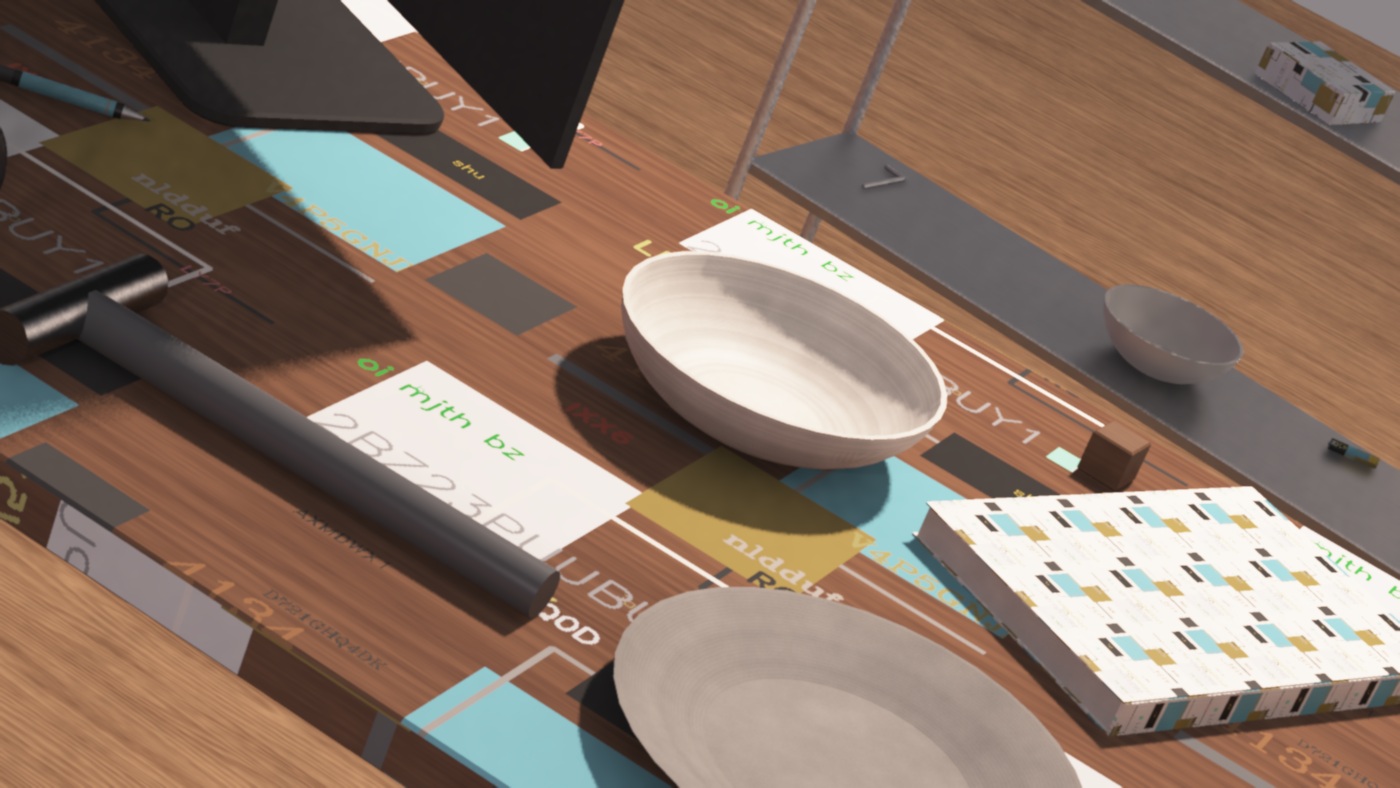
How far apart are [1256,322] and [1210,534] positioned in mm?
2907

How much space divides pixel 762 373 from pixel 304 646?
437mm

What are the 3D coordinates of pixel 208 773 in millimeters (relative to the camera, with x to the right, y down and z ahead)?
(-431, 333, 2882)

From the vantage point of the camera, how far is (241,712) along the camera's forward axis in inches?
117.23

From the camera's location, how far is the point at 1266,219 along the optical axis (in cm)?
498.5

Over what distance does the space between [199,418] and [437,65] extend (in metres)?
0.507

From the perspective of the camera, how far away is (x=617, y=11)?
5.429 ft

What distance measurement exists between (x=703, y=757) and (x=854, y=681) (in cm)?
12.4

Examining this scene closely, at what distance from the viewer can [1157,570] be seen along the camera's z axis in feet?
5.586

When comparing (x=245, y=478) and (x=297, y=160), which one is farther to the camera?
(x=297, y=160)

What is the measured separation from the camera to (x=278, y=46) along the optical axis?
1914mm

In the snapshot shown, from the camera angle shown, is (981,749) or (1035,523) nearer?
(981,749)

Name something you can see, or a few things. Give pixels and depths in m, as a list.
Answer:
- bowl (778,361): 1.787 m
- book (1172,605): 1.675 m

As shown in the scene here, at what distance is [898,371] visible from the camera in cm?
177.2

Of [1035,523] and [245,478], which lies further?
[1035,523]

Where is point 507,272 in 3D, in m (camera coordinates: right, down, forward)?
(-0.105, -0.066, 1.786)

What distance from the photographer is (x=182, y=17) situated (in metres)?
1.902

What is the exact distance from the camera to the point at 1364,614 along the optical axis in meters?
1.742
